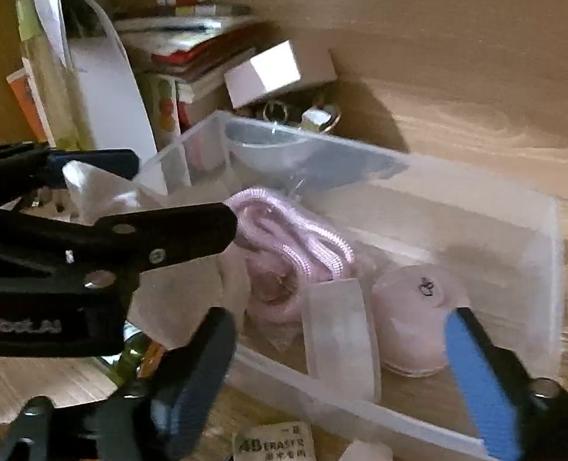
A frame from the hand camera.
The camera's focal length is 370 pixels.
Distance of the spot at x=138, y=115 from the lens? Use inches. 11.5 in or so.
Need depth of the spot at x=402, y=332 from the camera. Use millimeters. It's roughly 178 mm from the lens.
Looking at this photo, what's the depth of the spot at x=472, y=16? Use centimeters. The depth is 23.0 cm.
